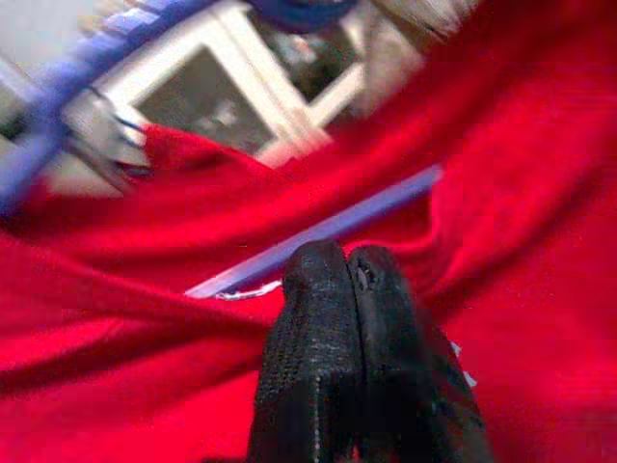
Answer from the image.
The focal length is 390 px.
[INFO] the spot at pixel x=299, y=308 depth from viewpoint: 6.7cm
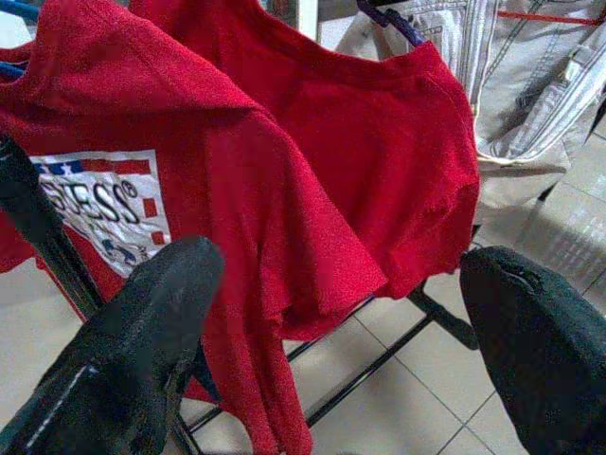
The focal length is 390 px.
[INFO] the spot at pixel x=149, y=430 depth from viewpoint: 6.7cm
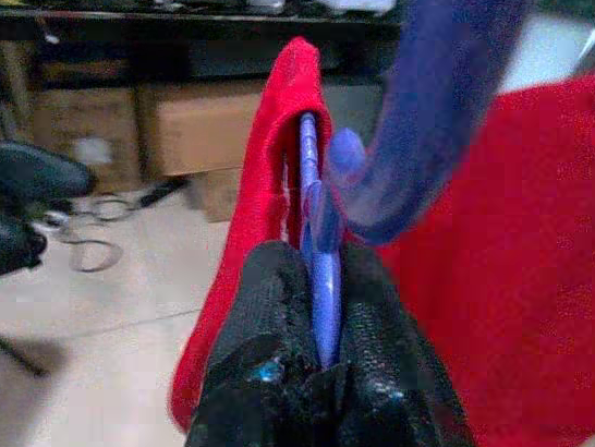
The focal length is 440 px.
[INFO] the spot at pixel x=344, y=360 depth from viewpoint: 6.2cm
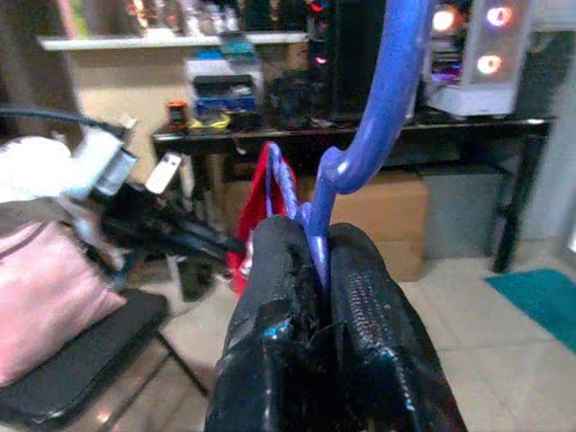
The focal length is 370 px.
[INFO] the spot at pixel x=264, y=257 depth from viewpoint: 7.4cm
